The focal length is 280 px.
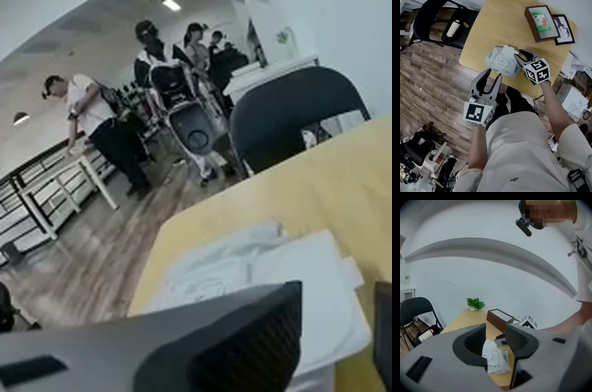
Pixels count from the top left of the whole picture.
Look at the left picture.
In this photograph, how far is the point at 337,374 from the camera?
127 millimetres

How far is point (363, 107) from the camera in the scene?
732mm

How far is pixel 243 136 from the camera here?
888 mm

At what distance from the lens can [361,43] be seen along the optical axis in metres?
0.77

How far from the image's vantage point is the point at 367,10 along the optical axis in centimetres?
62.4

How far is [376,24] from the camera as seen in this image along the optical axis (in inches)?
24.13

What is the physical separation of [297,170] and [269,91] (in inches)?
23.40

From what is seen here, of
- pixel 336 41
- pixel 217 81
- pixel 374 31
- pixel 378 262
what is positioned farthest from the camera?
pixel 217 81

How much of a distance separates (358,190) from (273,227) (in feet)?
0.33

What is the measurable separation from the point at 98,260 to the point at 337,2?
257.6 centimetres

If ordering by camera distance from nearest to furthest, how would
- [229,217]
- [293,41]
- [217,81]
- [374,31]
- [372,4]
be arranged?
[229,217]
[372,4]
[374,31]
[293,41]
[217,81]

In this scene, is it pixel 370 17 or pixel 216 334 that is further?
pixel 370 17

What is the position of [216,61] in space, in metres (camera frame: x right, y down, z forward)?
(0.150, -1.619, 3.297)

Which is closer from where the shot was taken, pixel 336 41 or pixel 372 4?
pixel 372 4

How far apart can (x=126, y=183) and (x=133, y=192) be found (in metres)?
0.71

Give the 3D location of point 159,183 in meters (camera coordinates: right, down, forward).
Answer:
(-0.444, -0.151, 3.652)

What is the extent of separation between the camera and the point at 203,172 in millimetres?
2985

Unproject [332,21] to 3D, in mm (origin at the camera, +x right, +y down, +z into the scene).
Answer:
(519, -759, 955)

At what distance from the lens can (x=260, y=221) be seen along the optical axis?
0.30 meters

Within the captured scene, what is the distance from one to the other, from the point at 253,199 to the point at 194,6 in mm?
4840

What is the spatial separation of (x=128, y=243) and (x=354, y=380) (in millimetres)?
2551

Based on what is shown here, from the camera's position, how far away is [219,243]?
8.68 inches
